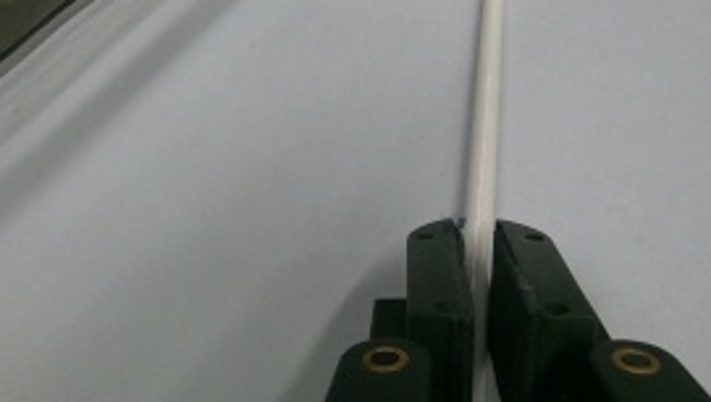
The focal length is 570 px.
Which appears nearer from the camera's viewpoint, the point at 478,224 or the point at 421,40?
the point at 478,224

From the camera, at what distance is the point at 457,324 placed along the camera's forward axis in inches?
2.91

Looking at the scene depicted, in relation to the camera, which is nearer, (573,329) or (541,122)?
(573,329)

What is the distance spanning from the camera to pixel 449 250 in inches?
3.53

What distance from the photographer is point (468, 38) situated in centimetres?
14.2

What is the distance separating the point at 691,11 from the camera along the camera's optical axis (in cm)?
13.9

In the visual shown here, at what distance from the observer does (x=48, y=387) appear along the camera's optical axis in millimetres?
113

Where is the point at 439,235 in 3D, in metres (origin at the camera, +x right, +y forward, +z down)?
(0.014, 0.094, 0.006)

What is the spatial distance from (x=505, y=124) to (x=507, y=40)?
0.082 ft

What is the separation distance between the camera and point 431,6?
147 millimetres

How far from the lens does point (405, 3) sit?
148 millimetres

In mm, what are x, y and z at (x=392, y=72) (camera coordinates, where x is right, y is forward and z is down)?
(9, 139, -31)

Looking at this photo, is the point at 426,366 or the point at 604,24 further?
the point at 604,24

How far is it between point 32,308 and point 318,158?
0.065m

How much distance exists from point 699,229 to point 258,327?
9.3cm

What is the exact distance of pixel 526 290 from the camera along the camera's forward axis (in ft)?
0.255

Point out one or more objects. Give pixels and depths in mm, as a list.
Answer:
- thin white chopstick (486, 88): 134 mm

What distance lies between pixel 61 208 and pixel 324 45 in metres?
0.070
